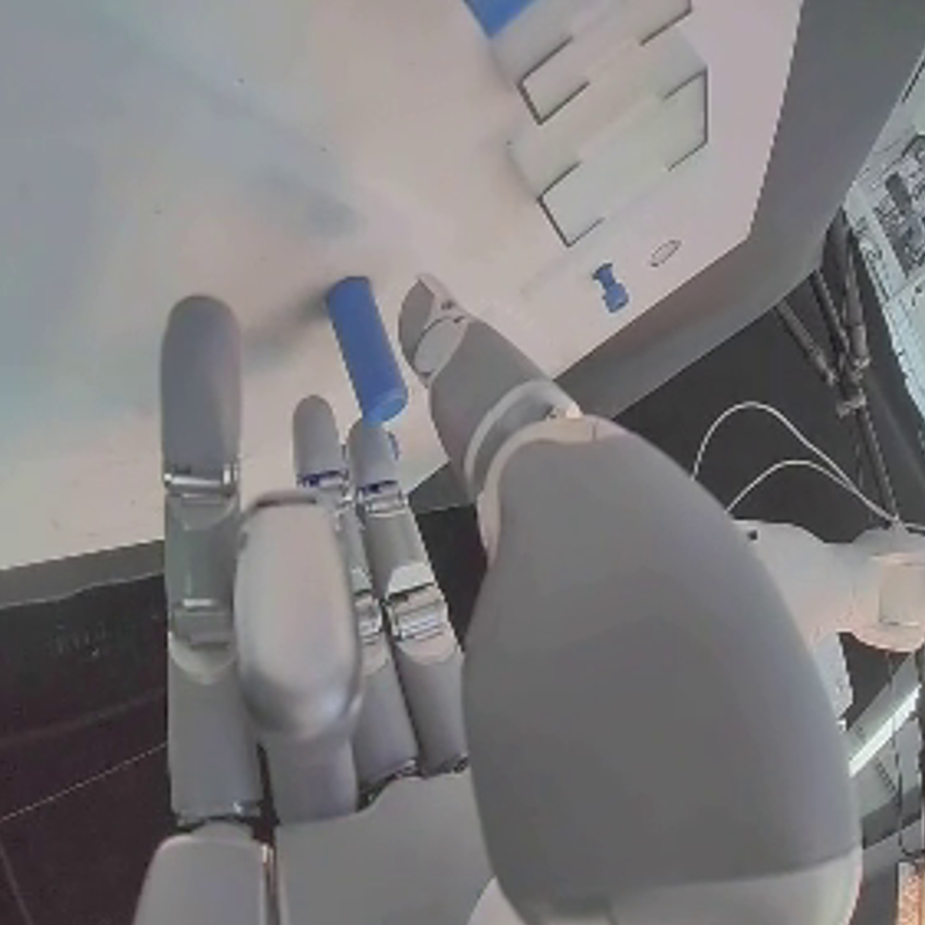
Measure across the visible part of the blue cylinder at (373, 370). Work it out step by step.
Actual size ≈ 4.4 cm
Endpoints: (343, 280), (390, 420)
Size in pixels = sqrt((390 - 343)^2 + (420 - 280)^2) = 148 px
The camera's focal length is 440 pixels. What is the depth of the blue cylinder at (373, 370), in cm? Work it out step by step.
Depth = focal length * actual size / size in pixels = 440 * 4.4 / 148 = 13.1 cm
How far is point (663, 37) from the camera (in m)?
0.10
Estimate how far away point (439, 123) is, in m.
0.11
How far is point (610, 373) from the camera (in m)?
0.49
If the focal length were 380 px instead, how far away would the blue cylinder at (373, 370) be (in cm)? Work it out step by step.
Depth = focal length * actual size / size in pixels = 380 * 4.4 / 148 = 11.3 cm
